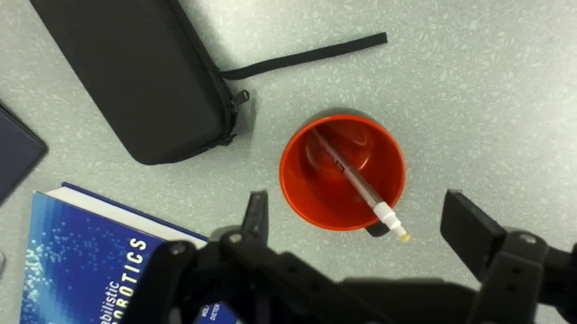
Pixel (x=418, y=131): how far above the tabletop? Approx. 0.0 centimeters
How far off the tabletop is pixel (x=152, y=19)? Approx. 5.4 centimeters
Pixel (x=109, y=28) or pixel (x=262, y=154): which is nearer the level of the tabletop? Pixel (x=262, y=154)
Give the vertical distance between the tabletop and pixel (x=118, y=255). Approx. 3.6 centimeters
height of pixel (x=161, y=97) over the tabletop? Approx. 5.5 centimeters
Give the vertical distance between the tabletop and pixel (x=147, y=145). Approx. 5.5 centimeters
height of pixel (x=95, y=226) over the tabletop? Approx. 3.6 centimeters
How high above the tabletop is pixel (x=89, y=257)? Approx. 3.6 centimeters
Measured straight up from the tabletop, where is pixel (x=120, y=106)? Approx. 5.4 centimeters
